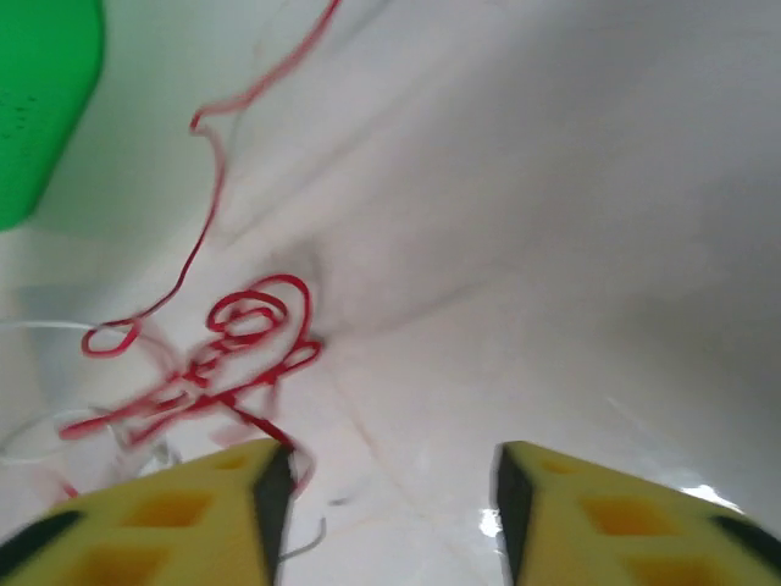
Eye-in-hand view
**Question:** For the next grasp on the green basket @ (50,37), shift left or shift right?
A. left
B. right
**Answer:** A

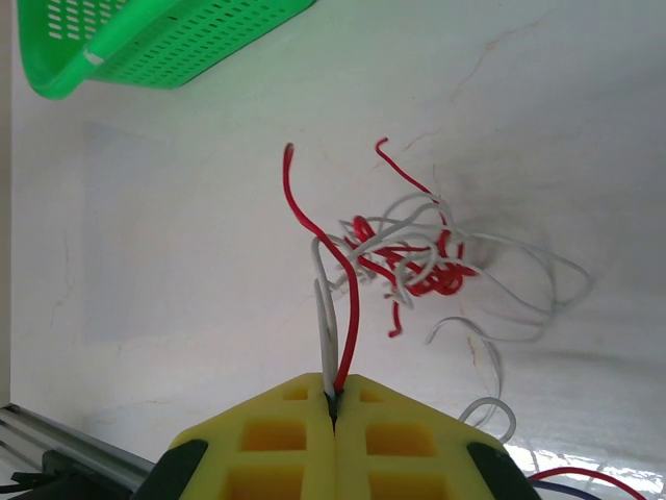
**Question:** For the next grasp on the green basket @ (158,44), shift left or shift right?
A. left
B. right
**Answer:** A

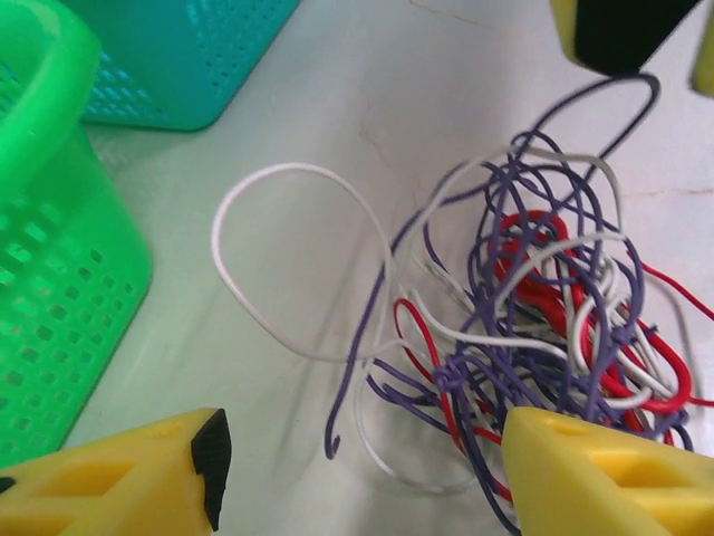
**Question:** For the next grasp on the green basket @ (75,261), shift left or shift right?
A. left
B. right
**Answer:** A

